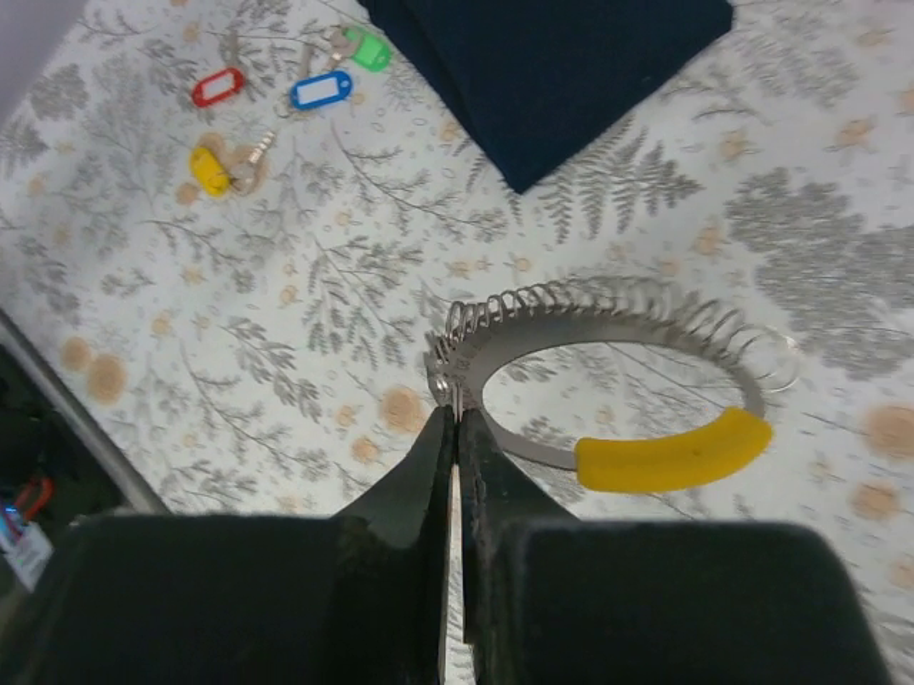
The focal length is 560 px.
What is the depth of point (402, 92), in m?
0.394
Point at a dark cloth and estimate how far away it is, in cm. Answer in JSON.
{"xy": [534, 77], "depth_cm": 34.3}
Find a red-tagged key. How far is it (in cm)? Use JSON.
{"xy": [226, 82], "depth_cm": 43.4}
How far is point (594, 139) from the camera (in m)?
0.342
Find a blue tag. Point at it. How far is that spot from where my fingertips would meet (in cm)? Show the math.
Where the fingertips would meet: pixel (459, 418), depth ≈ 14.9 cm
Blue tag: pixel (324, 89), depth ≈ 40.7 cm
Ahead = object depth - fingertip depth = 40.7 - 14.9 = 25.8 cm
Right of the fingertips ≈ -10.0 cm
Down from the fingertips ≈ -20.9 cm
Straight-line distance = sqrt(ahead^2 + right^2 + down^2) = sqrt(25.8^2 + (-10.0)^2 + (-20.9)^2) = 34.7 cm
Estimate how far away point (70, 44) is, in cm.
49.1
